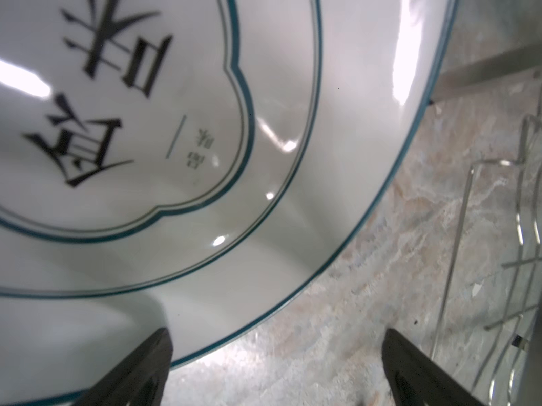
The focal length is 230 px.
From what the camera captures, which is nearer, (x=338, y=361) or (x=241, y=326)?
(x=241, y=326)

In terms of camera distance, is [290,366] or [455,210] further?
[455,210]

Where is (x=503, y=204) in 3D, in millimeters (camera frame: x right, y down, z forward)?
(246, 2, 235)

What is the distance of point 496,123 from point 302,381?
0.263m

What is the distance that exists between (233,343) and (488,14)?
0.285 meters

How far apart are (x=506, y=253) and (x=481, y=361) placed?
0.417 feet

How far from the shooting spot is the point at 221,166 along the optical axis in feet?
0.361

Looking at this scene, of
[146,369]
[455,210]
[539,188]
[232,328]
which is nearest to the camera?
[146,369]

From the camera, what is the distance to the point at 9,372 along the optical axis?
8.2cm

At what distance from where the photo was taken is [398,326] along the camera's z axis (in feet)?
0.590

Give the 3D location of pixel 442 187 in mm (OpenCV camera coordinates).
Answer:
(139, -11, 181)

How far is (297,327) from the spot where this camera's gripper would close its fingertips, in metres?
0.047

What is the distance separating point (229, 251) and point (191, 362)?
52 mm

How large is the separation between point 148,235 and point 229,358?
7.2 centimetres

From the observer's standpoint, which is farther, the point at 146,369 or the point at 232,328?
the point at 232,328

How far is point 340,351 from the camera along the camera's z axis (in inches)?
6.05

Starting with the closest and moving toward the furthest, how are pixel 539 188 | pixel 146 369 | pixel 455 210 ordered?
1. pixel 146 369
2. pixel 455 210
3. pixel 539 188

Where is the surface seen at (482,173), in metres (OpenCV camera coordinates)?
(0.197, -0.026, 0.208)

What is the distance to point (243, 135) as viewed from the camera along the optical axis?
4.37 inches

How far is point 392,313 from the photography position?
174 millimetres

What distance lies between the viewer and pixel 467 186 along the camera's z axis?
197 millimetres

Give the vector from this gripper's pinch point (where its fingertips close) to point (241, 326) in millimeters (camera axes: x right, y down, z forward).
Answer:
(-17, 9, 28)

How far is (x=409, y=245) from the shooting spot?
172 mm

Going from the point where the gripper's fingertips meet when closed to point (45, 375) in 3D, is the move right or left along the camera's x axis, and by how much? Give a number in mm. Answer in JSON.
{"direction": "left", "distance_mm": 86}

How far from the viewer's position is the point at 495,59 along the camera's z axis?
4.42 inches

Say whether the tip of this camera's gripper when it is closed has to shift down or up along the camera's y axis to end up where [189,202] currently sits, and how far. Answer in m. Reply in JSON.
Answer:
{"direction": "up", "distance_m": 0.053}

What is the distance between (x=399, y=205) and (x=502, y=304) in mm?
252
